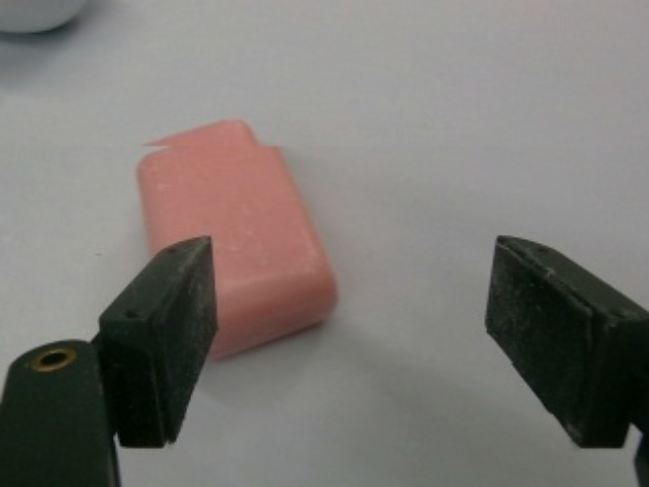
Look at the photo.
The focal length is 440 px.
Input: Estimate the camera's range to the point at (562, 437).
A) 24.4 cm
B) 46.3 cm
C) 6.8 cm
D) 12.9 cm
Output: D
Input: How far off is the point at (552, 33) from the point at (187, 155)?
A) 20.0 cm
B) 10.4 cm
Output: A
Input: Checking: how far is the point at (552, 33) from my camera right now?
A) 32.8 cm
B) 23.0 cm
C) 46.7 cm
Output: B
Input: Looking at this photo, what's the depth of the point at (635, 279)?
A) 15.5 cm
B) 93.5 cm
C) 28.3 cm
D) 51.4 cm
Output: A
Input: Are the camera and the point at (187, 155) separated by more than 7.4 cm?
A) Yes
B) No
Output: A
Input: Can you measure the point at (74, 94) to the point at (307, 25)?
A) 12.9 cm
B) 62.0 cm
C) 21.8 cm
D) 36.7 cm
Output: A
Input: Estimate how far from the lens the point at (84, 31) is.
A) 4.0 cm
B) 25.4 cm
C) 7.5 cm
D) 13.8 cm
Output: B
Input: Range to the point at (74, 94)?
A) 44.3 cm
B) 15.7 cm
C) 31.4 cm
D) 22.2 cm
Output: D
